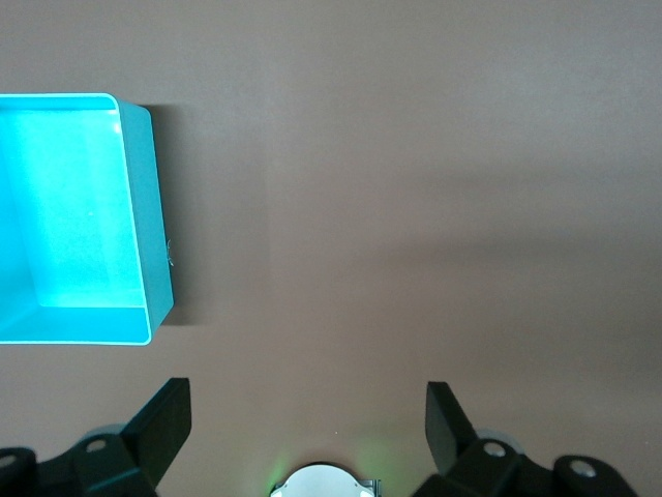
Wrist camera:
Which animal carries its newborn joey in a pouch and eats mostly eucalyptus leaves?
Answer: The koala
Which has the larger distance to the camera, the bin located at (148,207) or the spot at (128,276)?
Answer: The spot at (128,276)
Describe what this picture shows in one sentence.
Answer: A bright blue, empty open container sits on a plain greyish-brown surface at the left, with two black gripper fingers and a white rounded object along the bottom edge.
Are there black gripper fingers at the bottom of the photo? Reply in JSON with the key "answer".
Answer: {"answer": "yes"}
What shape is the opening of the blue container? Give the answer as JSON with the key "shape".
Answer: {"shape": "rectangular"}
